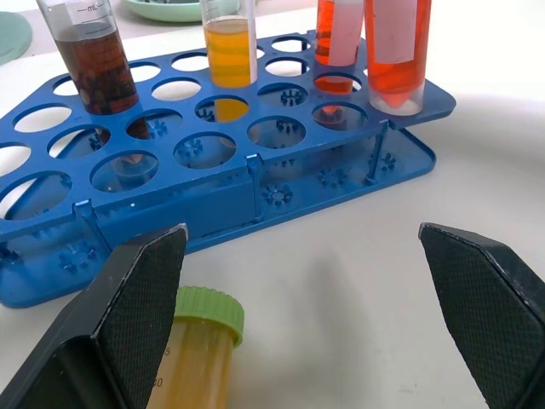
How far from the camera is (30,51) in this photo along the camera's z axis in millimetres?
359

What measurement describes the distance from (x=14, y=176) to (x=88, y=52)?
0.067 metres

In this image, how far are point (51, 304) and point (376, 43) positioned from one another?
19.2 cm

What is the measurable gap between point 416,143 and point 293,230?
112 millimetres

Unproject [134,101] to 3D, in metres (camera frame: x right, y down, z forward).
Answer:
(-0.076, -0.058, 0.187)

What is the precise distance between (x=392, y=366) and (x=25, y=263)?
171mm

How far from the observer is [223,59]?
0.188 metres

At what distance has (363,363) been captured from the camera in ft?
0.411

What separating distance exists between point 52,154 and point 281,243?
0.506ft

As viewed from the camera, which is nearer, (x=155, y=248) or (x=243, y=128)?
(x=155, y=248)

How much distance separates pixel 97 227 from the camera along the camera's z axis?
14.0 cm

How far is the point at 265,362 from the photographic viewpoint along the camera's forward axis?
126 millimetres

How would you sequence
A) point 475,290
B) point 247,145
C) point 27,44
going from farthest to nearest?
1. point 27,44
2. point 247,145
3. point 475,290

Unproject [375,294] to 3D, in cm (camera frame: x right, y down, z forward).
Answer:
(4.5, 3.9, 14.6)

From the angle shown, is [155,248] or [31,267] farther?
[31,267]

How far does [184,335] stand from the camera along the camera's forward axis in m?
0.112

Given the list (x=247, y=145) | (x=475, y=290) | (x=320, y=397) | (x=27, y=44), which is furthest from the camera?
(x=27, y=44)

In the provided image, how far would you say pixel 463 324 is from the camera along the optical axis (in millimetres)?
79

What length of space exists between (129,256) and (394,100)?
0.151m

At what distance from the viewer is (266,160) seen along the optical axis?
150 mm

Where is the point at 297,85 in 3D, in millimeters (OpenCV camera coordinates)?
(15, -71, 199)

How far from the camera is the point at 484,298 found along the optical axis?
0.071 m
